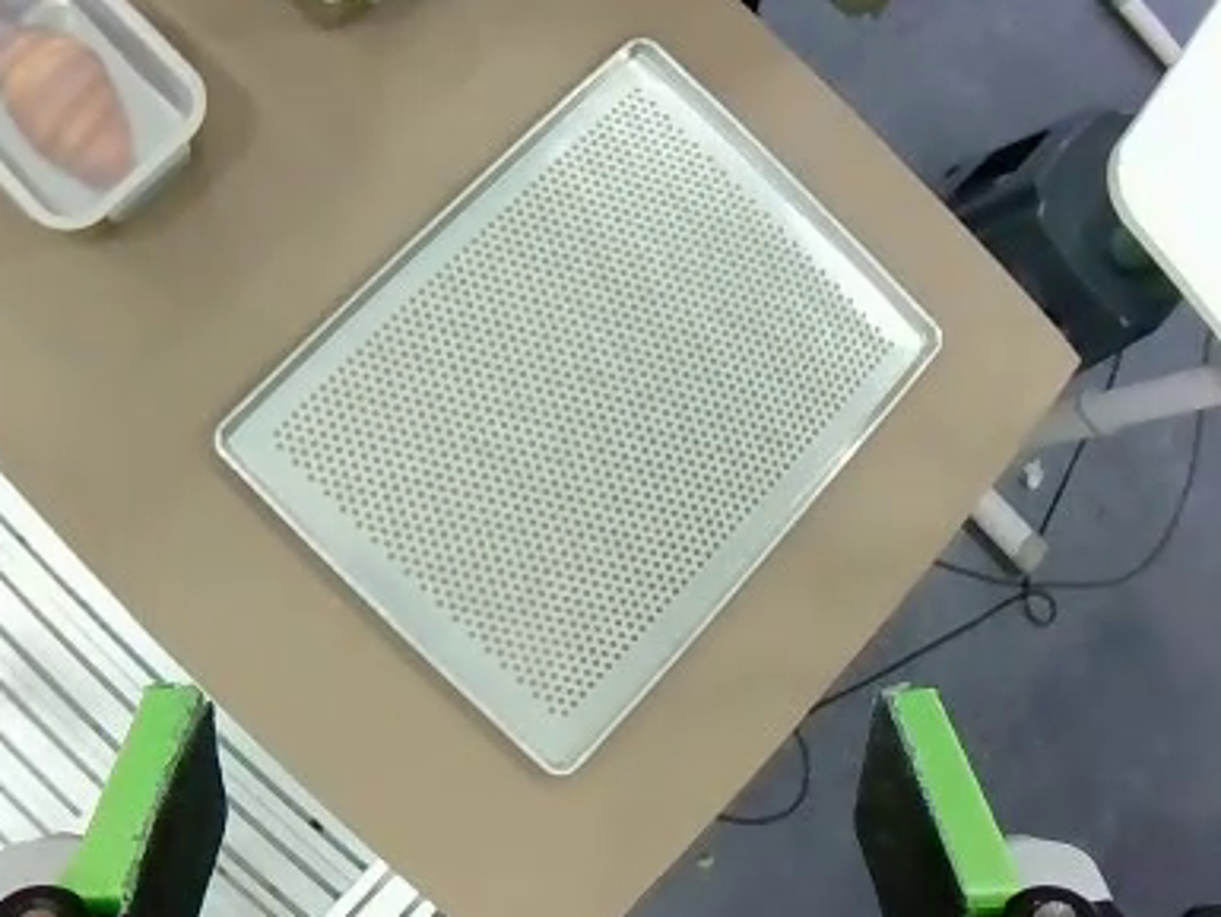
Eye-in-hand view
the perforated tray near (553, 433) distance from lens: 0.73 m
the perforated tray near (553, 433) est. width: 0.40 m
